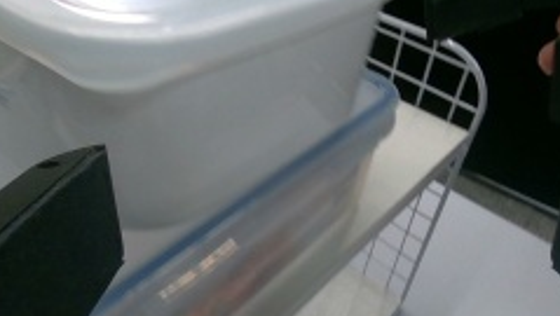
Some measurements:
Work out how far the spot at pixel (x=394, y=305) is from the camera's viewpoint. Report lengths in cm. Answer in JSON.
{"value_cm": 44.8}
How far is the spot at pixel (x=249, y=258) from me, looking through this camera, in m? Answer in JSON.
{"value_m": 0.185}
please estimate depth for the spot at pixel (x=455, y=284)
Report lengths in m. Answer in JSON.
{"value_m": 0.494}
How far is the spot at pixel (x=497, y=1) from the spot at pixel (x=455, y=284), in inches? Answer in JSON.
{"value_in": 14.1}
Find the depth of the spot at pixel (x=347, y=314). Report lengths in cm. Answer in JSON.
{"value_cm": 43.6}
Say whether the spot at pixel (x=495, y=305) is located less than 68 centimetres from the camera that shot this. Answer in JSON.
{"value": true}
